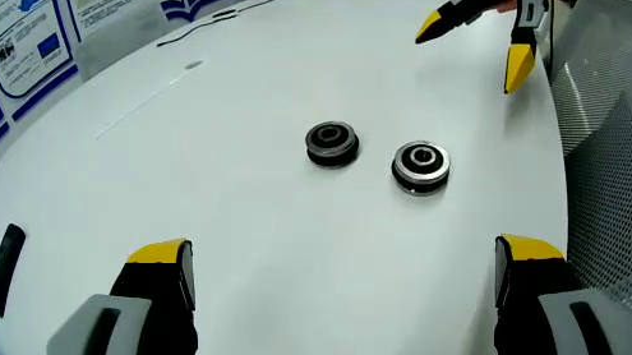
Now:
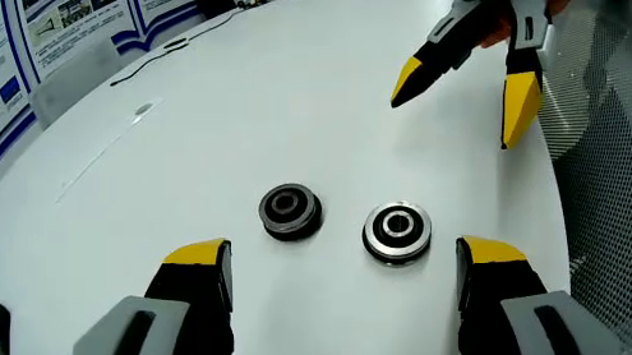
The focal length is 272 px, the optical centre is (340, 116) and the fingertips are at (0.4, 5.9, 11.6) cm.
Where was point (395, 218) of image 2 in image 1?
[420, 152]
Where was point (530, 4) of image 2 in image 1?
out of view
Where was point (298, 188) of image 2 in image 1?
[340, 124]
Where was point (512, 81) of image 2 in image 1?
[514, 49]
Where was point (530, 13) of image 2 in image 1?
[532, 0]
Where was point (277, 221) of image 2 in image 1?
[321, 146]
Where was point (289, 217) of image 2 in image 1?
[332, 144]
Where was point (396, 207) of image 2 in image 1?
[421, 145]
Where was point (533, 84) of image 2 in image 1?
[529, 52]
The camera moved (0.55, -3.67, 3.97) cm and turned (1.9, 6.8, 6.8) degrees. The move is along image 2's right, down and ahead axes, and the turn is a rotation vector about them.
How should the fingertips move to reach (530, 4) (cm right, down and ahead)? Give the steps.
Match in image 1: out of view, so can't triangulate
Depth ~ 15.7 cm
Right of the camera ~ 14.5 cm
Down from the camera ~ -8.6 cm
Offset = (right, down, depth) - fingertips = (14.5, -8.6, 15.7) - (0.4, 5.9, 11.6) = (14.1, -14.5, 4.1) cm
Between the fingers? no
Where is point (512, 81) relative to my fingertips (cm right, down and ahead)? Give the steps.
Match in image 1: (514, 49)
Lens distortion: too large to triangulate
Depth ~ 14.8 cm
Right of the camera ~ 11.0 cm
Down from the camera ~ -2.3 cm
Offset = (right, down, depth) - fingertips = (11.0, -2.3, 14.8) - (0.4, 5.9, 11.6) = (10.6, -8.2, 3.2) cm
Between the fingers? no
